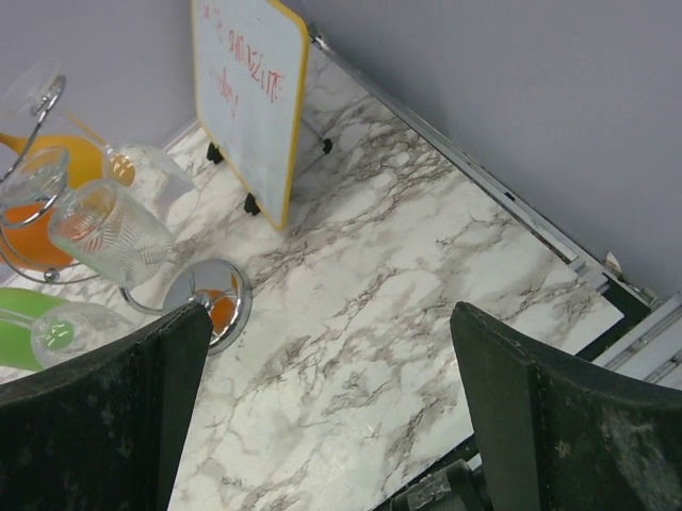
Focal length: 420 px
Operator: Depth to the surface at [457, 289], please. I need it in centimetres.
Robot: 50.5 centimetres
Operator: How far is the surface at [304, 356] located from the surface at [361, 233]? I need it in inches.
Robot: 7.2 inches
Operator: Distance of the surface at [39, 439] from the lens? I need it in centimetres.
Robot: 6.7 centimetres
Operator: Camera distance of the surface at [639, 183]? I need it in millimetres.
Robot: 361 millimetres
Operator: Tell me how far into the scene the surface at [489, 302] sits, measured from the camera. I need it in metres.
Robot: 0.486 metres
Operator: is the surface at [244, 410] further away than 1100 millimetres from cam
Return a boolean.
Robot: False
